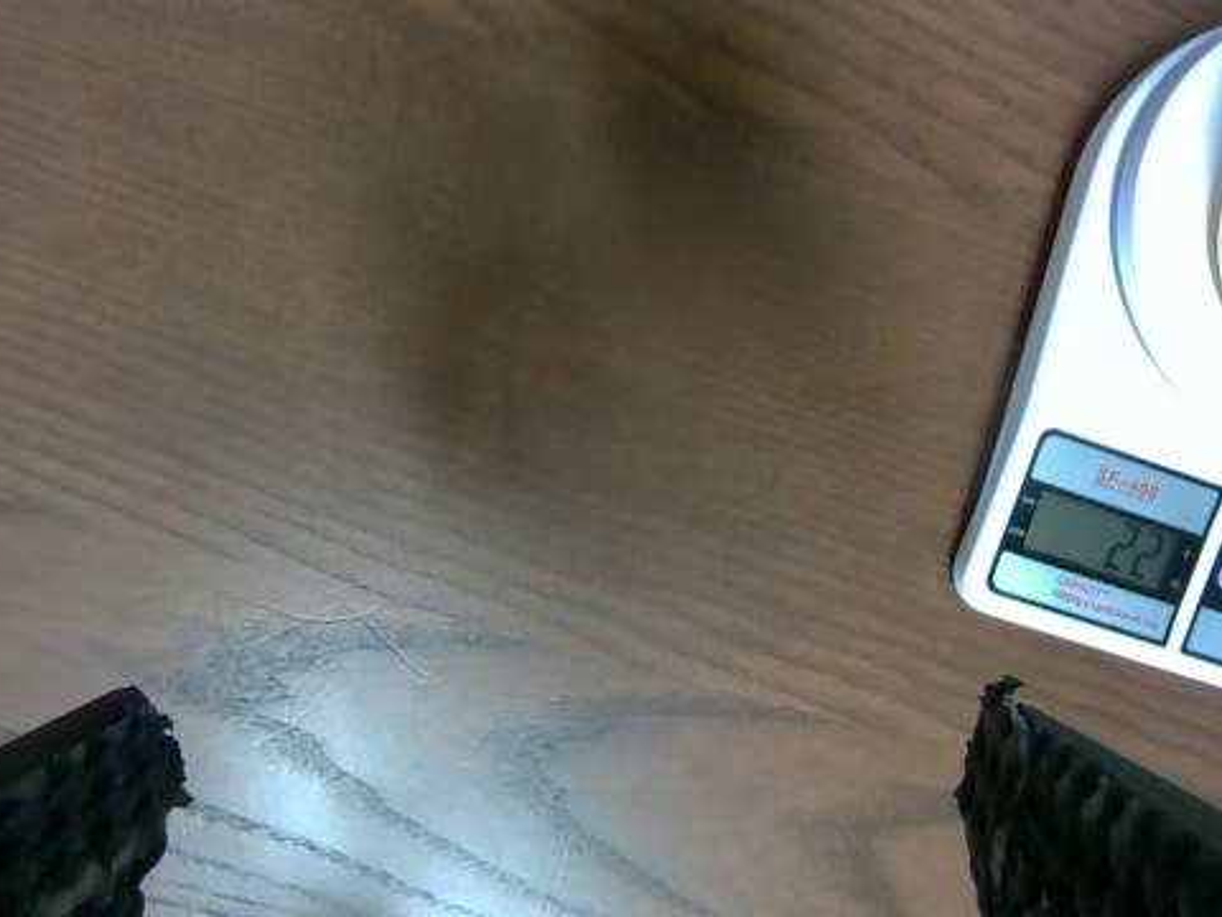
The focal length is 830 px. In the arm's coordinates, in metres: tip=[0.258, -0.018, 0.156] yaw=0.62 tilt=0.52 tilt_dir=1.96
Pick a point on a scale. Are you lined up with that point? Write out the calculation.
Scale: pixel (1172, 543)
Going straight down, the gripper lands at: (503, 591)
Gap right in the image ≈ 0.213 m
Gap up in the image ≈ 0.016 m
Image right, in the arm's axes = (cos(yaw), sin(yaw)) = (cos(0.62), sin(0.62)) = (0.814, 0.581)
Image up, in the arm's axes = (-sin(yaw), cos(yaw)) = (-0.581, 0.814)
Move = gap right × image right + gap up × image up = 0.213 × (0.814, 0.581) + 0.016 × (-0.581, 0.814) = (0.164, 0.137) m
Goal = tip + move = (0.258, -0.018) + (0.164, 0.137) = (0.422, 0.119) m
Length of the move = √(0.164² + 0.137²) = 0.214 m
Lined up (within 0.02 m)? 0.214 ≥ 0.02, so no
